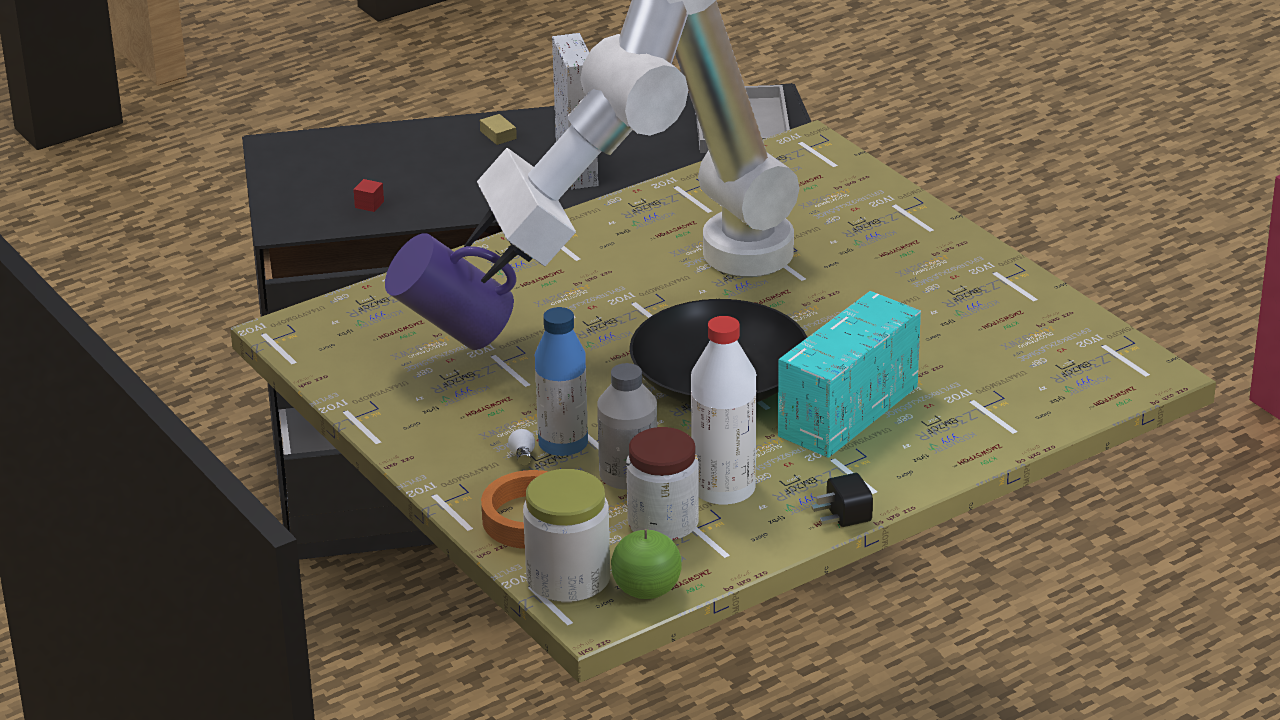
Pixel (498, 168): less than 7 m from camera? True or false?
true
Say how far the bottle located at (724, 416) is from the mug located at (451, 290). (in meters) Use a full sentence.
The straight-line distance between the bottle located at (724, 416) and the mug located at (451, 290) is 0.36 m.
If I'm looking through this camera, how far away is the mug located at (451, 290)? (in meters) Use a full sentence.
The distance from the camera to the mug located at (451, 290) is 3.05 m.
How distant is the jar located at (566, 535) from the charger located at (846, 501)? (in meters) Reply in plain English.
Straight-line distance, the charger located at (846, 501) to the jar located at (566, 535): 0.29 m.
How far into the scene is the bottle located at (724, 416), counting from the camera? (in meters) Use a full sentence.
Relative to the camera, the bottle located at (724, 416) sits at a depth of 2.86 m.
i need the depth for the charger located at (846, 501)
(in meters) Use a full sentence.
The depth of the charger located at (846, 501) is 2.86 m.
